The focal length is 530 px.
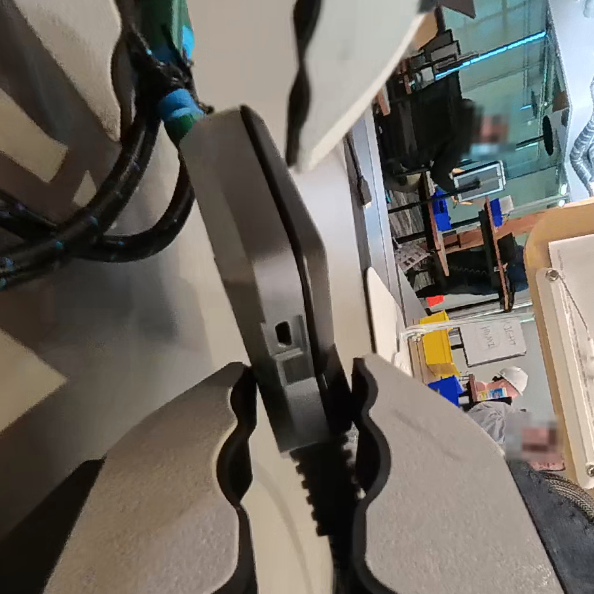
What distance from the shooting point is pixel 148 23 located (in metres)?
0.168

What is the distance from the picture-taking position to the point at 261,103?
322mm

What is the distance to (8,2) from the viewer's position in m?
0.150

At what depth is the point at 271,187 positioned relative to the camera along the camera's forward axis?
0.099 meters

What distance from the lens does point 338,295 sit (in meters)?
0.383

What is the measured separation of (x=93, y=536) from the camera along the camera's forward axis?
0.074 m
